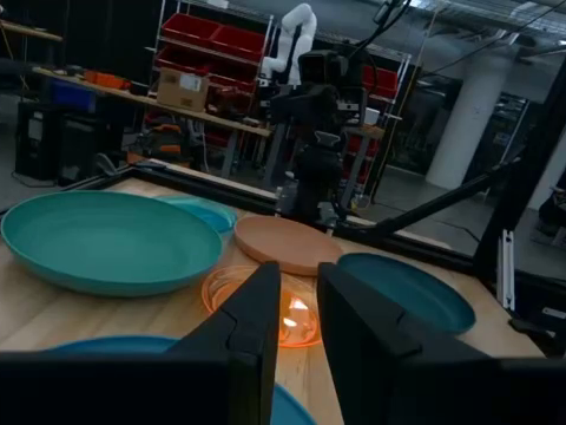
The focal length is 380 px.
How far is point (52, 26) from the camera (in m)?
3.564
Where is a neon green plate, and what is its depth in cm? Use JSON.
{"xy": [112, 243], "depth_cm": 50.1}
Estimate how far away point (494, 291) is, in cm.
69.1
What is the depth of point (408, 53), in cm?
442.5
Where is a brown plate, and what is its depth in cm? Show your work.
Position in the image: (274, 240)
Opposite edges: (236, 224), (326, 261)
Apparent span = sqrt((326 - 236)^2 + (261 - 224)^2) = 97 px
True span ≈ 16.1 cm
Depth = focal length * true span / apparent span = 380 * 16.1 / 97 = 63.1 cm
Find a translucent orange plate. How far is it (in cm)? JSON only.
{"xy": [297, 308], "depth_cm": 47.3}
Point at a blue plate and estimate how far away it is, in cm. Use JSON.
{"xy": [426, 296], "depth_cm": 56.3}
